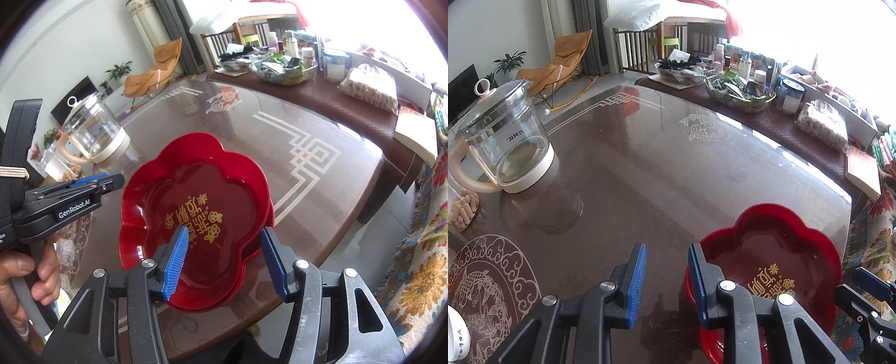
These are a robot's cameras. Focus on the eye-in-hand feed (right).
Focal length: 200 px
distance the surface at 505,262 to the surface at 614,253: 18.9 centimeters
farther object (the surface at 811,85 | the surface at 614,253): the surface at 811,85
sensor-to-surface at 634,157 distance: 33.2 centimeters
